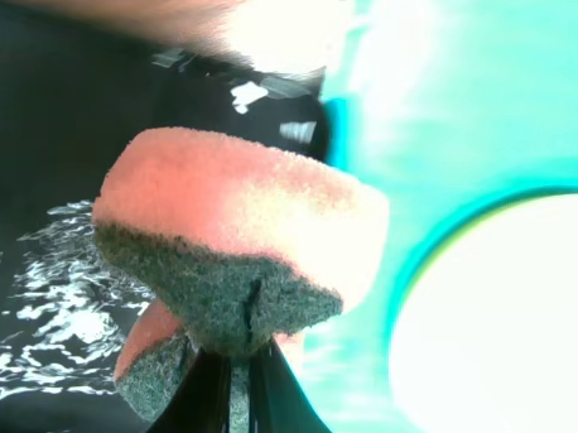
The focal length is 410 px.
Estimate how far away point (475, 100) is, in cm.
21.1
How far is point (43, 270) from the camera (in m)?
0.230
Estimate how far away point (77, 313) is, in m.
0.241
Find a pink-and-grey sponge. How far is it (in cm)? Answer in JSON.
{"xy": [237, 232], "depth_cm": 7.2}
